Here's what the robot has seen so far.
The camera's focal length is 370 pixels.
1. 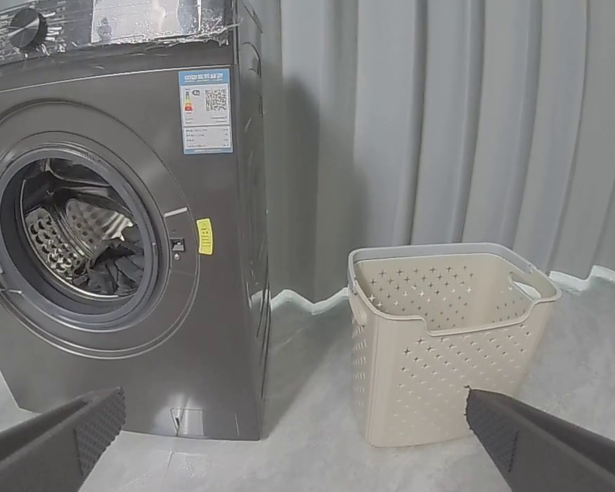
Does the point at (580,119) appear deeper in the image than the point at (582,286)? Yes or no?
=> No.
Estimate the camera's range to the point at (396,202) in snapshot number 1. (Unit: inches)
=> 43.4 inches.
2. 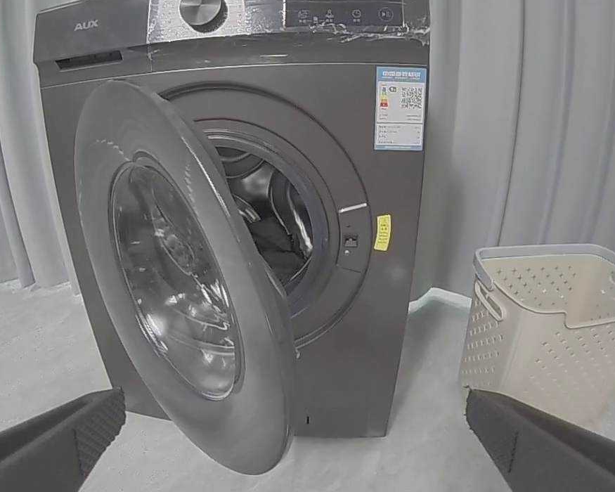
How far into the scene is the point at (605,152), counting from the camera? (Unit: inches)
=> 38.6 inches.
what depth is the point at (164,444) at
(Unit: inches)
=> 27.7 inches.
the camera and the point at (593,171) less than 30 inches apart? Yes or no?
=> No.
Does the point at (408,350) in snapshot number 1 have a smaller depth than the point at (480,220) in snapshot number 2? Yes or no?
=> Yes.
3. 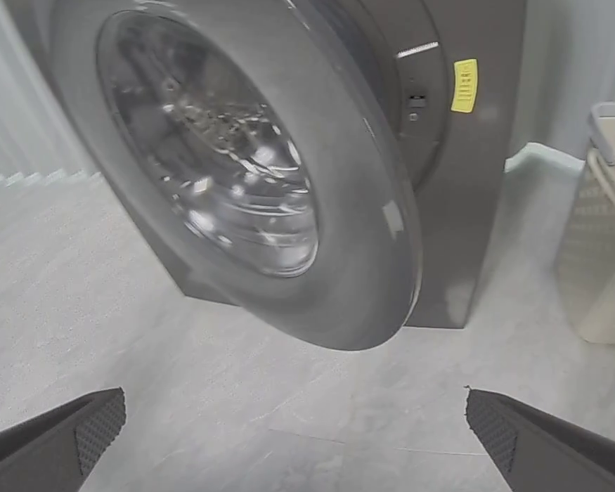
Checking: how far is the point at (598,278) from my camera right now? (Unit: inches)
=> 19.6 inches.
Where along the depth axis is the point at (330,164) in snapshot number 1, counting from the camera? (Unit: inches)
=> 40.5 inches.
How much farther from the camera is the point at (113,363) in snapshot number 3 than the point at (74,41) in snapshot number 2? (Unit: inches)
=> 12.4 inches.
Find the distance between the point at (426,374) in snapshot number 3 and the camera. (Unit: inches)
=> 24.3 inches.
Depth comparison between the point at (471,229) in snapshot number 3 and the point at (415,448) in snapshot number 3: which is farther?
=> The point at (415,448) in snapshot number 3.
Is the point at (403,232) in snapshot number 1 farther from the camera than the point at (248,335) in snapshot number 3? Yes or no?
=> Yes.
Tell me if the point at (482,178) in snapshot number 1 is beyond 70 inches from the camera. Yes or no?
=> No.
